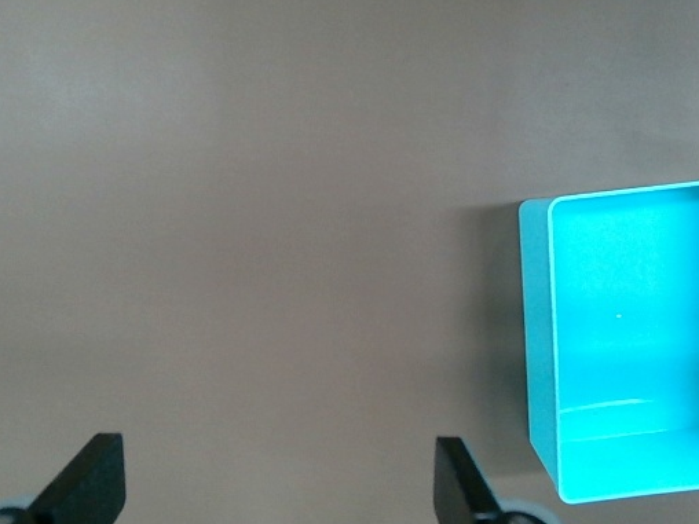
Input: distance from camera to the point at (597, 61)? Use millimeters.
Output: 592 mm
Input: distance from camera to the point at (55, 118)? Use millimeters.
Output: 563 mm
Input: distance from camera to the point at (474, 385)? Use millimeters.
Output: 647 mm
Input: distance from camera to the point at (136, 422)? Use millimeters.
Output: 628 mm
